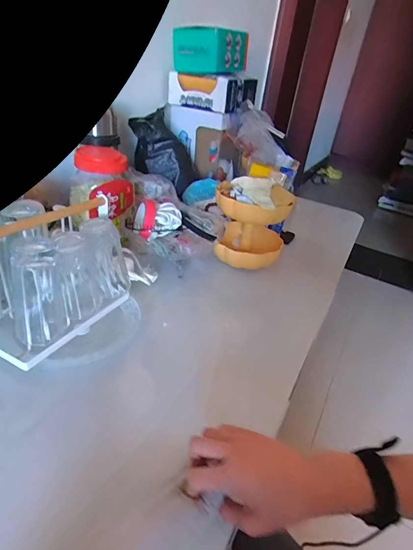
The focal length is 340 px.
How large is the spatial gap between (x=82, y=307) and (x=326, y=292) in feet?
3.33

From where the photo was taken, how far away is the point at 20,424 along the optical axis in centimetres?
47.8

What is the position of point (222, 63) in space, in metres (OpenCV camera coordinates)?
(0.051, -0.654, 1.057)

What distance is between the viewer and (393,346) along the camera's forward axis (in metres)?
1.74

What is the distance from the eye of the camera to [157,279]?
29.14 inches

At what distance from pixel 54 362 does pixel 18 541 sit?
0.748 feet

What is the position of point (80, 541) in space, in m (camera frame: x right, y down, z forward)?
(-0.154, 0.327, 0.418)

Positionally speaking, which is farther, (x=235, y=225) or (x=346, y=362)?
(x=346, y=362)

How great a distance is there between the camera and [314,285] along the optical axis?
1319 mm

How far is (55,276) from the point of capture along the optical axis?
0.50 m

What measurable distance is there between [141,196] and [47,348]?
55.5cm

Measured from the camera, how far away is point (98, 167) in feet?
2.38

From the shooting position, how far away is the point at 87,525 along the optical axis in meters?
0.43

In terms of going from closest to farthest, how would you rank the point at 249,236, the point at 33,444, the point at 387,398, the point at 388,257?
the point at 33,444
the point at 249,236
the point at 387,398
the point at 388,257

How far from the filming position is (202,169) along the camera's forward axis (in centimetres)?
125.0

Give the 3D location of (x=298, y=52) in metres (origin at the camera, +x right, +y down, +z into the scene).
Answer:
(0.492, -1.183, 1.818)

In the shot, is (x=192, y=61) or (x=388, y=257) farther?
(x=388, y=257)

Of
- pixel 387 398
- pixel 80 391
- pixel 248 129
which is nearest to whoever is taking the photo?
pixel 80 391

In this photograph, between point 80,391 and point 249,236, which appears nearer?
point 80,391

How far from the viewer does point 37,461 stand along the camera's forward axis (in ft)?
1.49

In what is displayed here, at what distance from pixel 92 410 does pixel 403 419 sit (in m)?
1.65

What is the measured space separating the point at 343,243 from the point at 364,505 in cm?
97.3

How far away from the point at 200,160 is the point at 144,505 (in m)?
1.05
